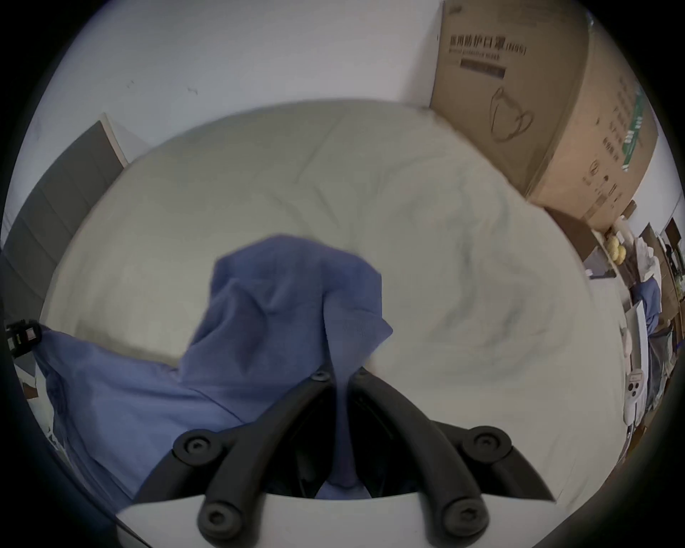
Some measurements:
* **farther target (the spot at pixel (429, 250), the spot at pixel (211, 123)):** the spot at pixel (211, 123)
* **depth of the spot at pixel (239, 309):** 5.4 inches
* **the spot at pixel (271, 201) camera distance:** 8.3 inches
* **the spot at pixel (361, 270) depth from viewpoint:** 6.1 inches
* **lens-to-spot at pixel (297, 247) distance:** 6.4 inches
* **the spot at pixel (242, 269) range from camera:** 6.2 inches
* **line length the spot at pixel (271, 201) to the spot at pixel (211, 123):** 23.5 inches
